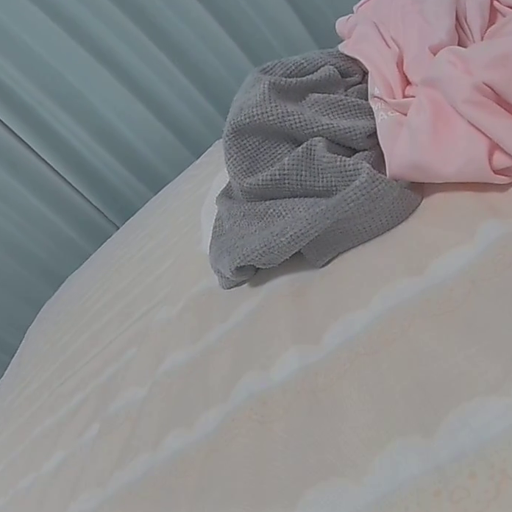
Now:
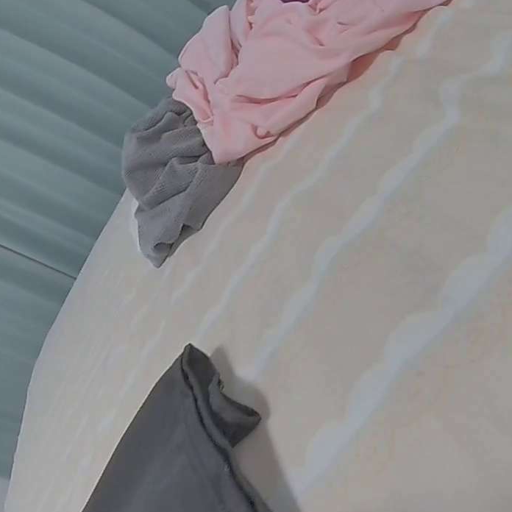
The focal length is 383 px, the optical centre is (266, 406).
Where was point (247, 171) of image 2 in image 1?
[439, 210]
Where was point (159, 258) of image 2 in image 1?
[233, 280]
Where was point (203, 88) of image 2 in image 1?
[398, 53]
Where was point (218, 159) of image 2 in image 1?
[395, 170]
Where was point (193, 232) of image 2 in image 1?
[306, 268]
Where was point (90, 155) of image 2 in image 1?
[179, 105]
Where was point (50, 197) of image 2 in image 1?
[121, 134]
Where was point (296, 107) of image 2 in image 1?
out of view
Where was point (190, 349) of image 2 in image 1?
out of view
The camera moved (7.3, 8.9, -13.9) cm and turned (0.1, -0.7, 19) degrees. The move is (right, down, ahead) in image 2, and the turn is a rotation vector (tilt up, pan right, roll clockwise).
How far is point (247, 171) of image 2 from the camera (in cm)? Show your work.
Match in image 1: (439, 210)
Lens distortion: too large to triangulate
Depth ≈ 31.6 cm
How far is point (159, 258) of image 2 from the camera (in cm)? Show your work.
Match in image 1: (233, 280)
Lens distortion: too large to triangulate
Depth ≈ 40.2 cm
